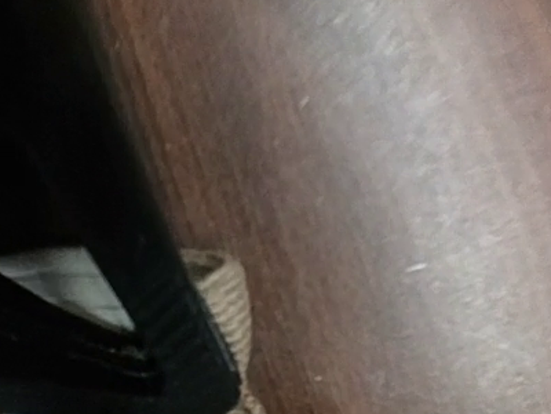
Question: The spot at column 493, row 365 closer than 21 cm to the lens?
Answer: Yes.

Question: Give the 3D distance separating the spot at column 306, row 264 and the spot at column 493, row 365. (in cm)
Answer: Roughly 4.8 cm.

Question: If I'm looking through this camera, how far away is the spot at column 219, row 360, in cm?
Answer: Roughly 7.3 cm.

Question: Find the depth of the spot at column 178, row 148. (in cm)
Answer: Roughly 9.1 cm.

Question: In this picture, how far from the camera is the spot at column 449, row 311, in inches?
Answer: Roughly 3.6 in.

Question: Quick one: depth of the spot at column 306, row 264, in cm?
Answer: Roughly 9.1 cm.

